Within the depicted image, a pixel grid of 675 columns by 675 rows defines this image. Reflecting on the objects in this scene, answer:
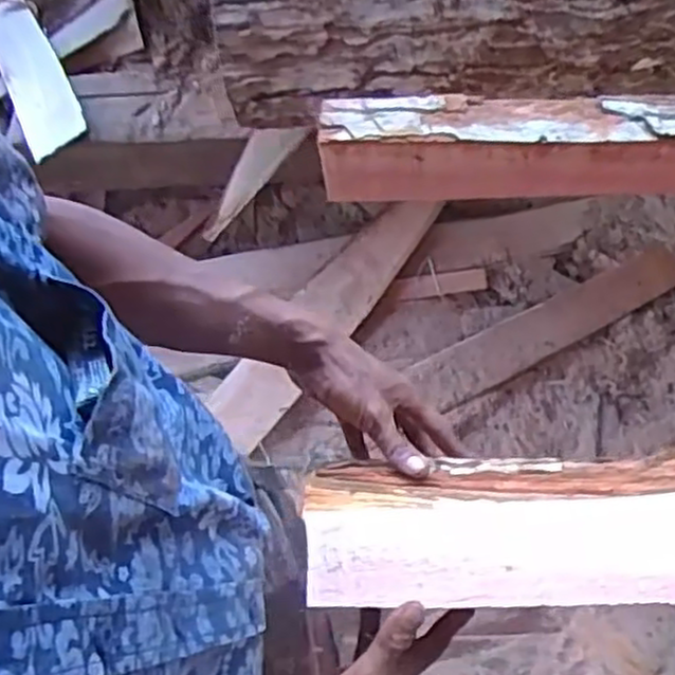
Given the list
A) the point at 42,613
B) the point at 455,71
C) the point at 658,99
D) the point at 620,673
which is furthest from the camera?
the point at 620,673

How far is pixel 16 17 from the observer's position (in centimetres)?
143.8

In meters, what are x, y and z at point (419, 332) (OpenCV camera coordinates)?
(0.152, -0.009, 1.445)

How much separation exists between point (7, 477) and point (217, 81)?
3.885 ft

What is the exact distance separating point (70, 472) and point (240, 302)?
26.1 centimetres

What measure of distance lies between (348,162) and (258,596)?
14.55 inches

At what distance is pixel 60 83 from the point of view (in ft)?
4.620

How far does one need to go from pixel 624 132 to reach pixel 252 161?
2.492ft

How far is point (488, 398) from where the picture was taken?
142.3cm

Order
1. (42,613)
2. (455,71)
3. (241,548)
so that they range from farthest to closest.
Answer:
(455,71), (241,548), (42,613)

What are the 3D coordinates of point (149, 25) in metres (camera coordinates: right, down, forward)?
(-0.327, -0.543, 1.374)

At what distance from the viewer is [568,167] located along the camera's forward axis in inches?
26.61

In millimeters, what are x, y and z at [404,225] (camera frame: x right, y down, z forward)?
(124, -205, 1428)

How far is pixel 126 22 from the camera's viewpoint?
1.367 metres

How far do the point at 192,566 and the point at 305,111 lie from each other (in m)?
0.585

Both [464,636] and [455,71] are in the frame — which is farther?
[464,636]

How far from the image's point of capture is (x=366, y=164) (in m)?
0.680

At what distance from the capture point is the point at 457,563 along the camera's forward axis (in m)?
0.525

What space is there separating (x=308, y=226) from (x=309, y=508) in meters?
1.015

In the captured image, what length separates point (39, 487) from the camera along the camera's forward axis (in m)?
0.280

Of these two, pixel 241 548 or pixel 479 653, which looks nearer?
pixel 241 548

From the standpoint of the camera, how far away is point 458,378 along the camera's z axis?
1.423 m
